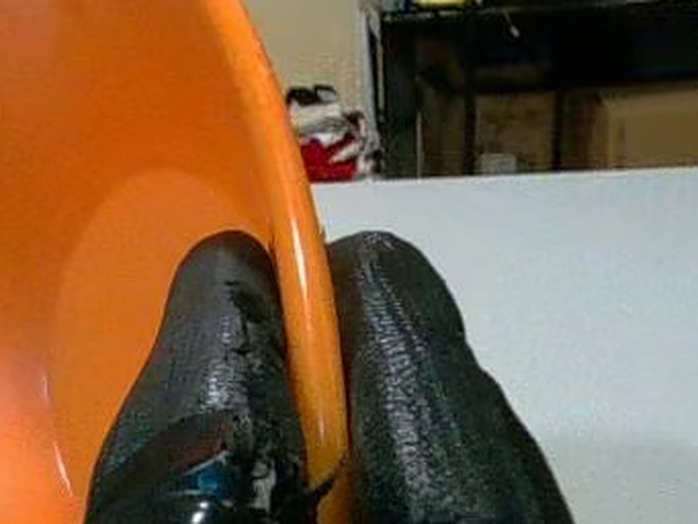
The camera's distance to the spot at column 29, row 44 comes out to 0.141 m.
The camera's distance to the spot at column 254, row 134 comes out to 0.079 m.
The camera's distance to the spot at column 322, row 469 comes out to 0.068 m.
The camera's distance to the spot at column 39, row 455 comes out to 0.188 m.
